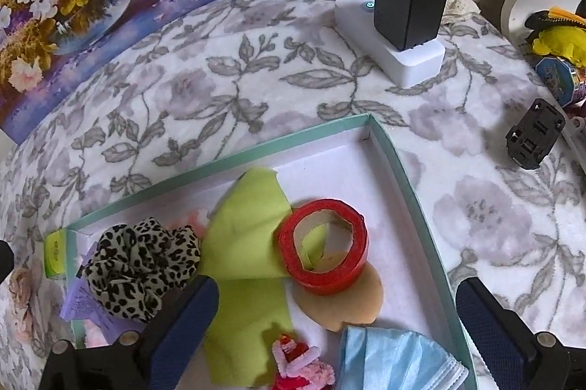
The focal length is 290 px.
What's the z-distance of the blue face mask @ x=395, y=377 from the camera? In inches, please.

5.2 in

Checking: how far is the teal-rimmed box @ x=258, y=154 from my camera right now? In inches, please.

7.4 in

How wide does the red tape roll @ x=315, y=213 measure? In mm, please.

50 mm

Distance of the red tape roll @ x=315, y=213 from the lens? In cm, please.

17.7 cm

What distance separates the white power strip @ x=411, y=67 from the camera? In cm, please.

20.2 cm

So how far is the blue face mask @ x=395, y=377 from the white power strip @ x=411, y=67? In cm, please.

21.4 cm

